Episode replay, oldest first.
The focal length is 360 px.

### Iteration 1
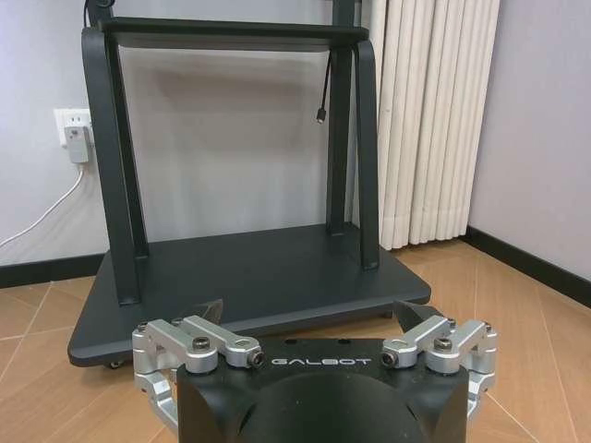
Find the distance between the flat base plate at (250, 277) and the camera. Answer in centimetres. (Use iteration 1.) 80.9
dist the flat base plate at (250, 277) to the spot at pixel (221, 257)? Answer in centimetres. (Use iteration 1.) 12.7

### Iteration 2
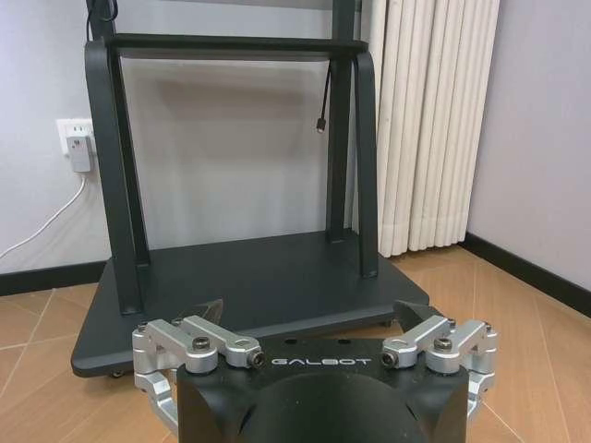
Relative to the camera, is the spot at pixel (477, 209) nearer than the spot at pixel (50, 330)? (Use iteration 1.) No.
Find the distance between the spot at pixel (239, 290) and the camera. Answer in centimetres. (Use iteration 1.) 75.9
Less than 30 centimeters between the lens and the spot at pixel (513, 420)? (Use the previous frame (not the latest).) No.
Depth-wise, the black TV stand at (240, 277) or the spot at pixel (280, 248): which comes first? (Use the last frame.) black TV stand at (240, 277)
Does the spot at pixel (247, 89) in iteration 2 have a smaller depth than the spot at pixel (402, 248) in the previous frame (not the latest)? Yes.
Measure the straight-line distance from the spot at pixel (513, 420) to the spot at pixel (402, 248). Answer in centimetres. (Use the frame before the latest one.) 61.9
